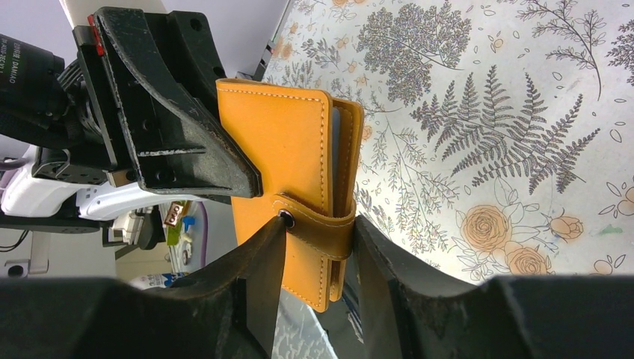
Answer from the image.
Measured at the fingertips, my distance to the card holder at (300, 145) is 3.8 cm.
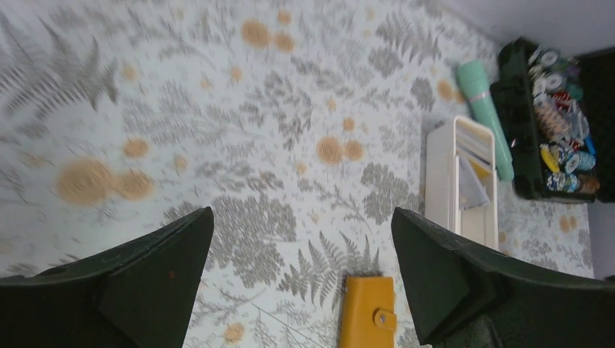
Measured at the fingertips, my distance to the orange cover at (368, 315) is 29.6 cm.
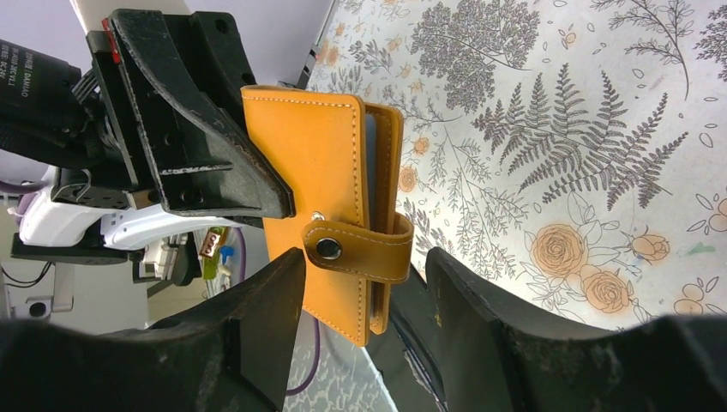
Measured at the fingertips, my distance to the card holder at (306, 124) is 5.6 cm.
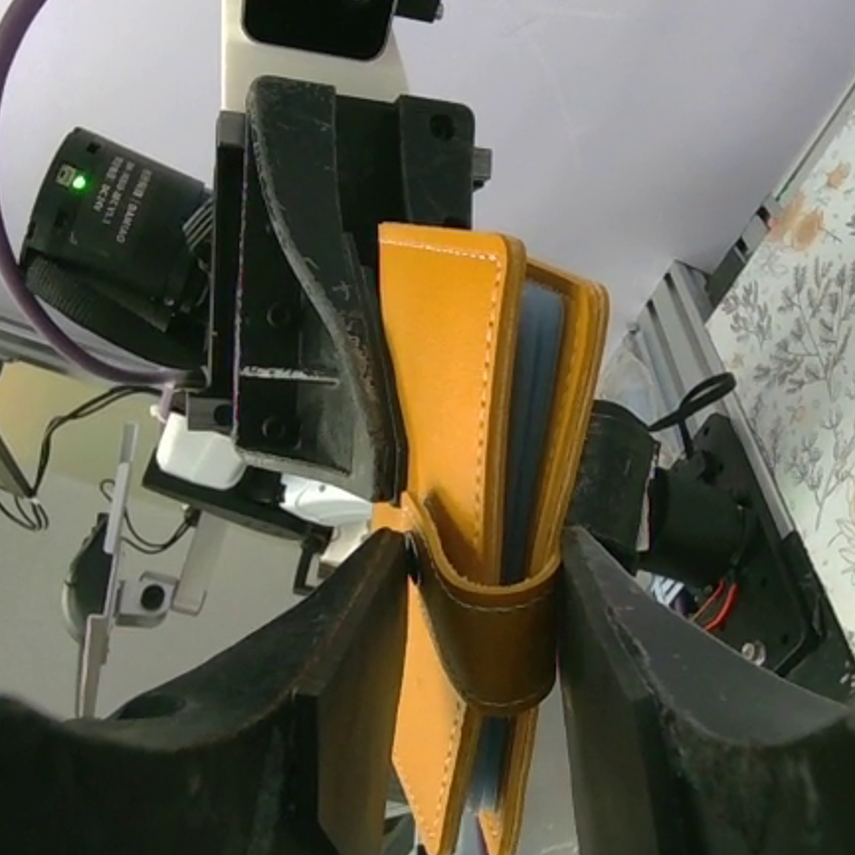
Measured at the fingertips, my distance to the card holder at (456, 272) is 4.7 cm.
